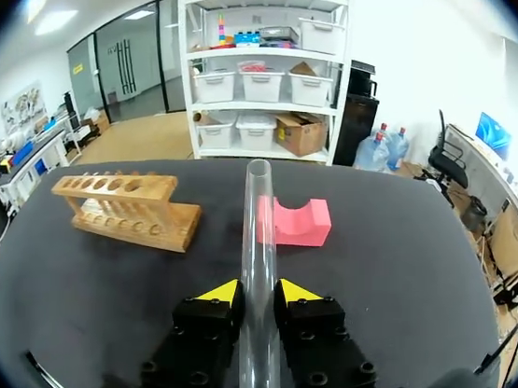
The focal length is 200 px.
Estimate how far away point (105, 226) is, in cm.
21.4
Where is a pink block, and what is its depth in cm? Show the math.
Pixel: (302, 223)
Endpoints: (301, 245), (302, 206)
Span in pixels = sqrt((302 - 301)^2 + (245 - 206)^2) = 39 px
Actual span ≈ 4.7 cm
Distance = focal length * actual span / span in pixels = 200 * 4.7 / 39 = 24.1 cm
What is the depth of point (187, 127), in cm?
232.3
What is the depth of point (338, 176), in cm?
33.5
